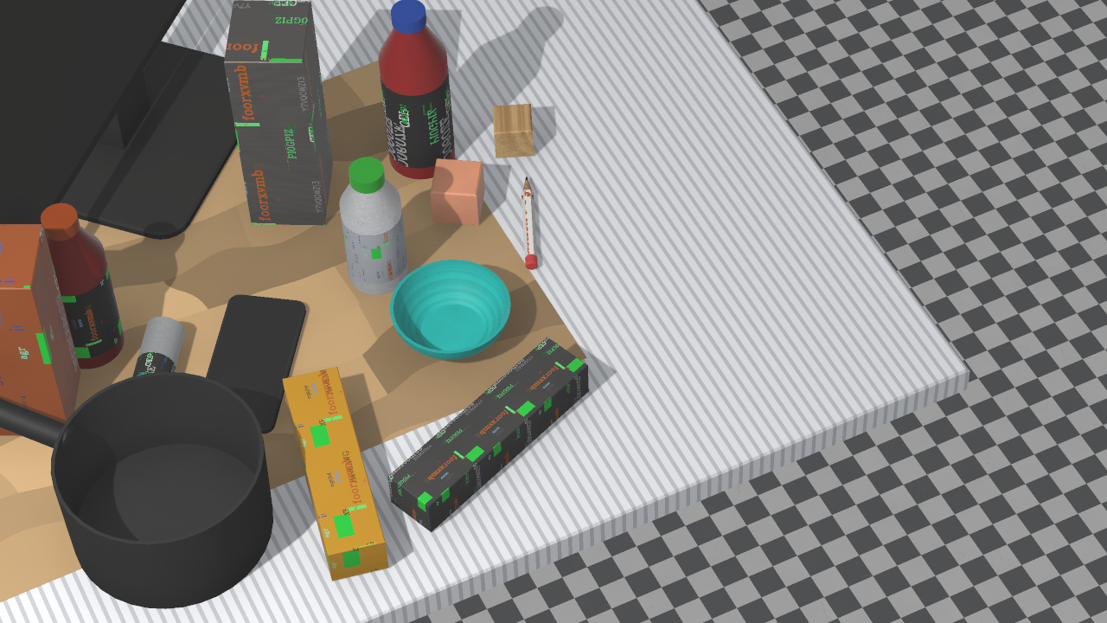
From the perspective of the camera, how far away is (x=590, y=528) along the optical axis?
92.58 inches

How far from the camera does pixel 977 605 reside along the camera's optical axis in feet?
11.021

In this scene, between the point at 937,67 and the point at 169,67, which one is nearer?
the point at 169,67

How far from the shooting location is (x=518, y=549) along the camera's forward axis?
92.05 inches

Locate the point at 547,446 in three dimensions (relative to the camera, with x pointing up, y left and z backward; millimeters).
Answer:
(-112, 5, -2403)

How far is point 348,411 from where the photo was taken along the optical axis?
7.821 ft

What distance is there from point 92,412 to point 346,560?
241 mm

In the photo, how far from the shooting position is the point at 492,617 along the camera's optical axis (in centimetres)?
336.9

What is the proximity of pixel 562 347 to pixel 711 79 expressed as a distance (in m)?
0.342

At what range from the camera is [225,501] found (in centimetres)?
237.2

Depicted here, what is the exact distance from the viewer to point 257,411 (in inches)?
95.45

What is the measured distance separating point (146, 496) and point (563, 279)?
16.27 inches

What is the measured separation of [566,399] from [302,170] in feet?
1.041

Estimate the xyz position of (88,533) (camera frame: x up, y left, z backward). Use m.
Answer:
(-0.174, 0.364, -2.253)

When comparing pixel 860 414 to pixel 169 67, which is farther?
pixel 169 67

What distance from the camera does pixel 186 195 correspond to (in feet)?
8.458

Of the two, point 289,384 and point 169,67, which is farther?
point 169,67
